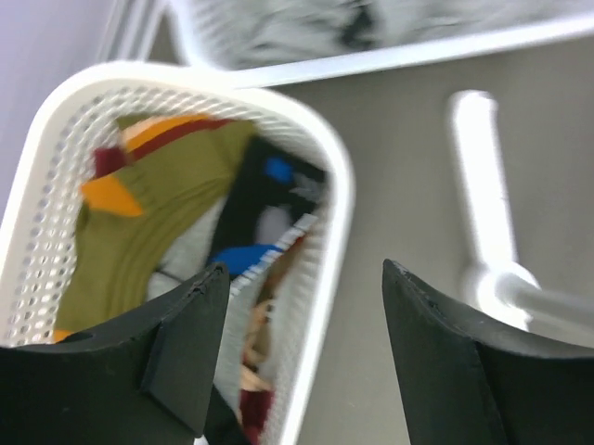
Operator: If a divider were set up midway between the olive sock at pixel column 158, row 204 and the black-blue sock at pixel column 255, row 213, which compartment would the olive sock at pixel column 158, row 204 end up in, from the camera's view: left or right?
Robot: Left.
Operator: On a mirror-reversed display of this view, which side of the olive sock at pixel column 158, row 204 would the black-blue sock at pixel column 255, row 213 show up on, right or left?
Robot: Left.
